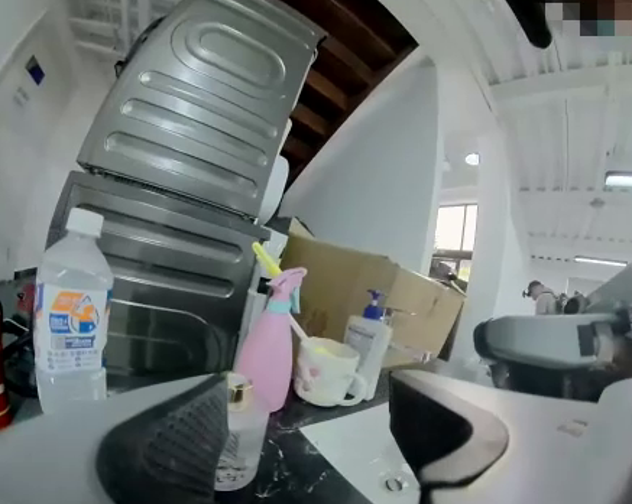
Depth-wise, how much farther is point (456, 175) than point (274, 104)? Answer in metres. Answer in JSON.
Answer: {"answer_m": 1.854}
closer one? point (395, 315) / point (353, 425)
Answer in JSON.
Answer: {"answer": "point (353, 425)"}
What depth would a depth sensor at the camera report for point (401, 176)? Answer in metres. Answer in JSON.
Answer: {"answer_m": 1.288}
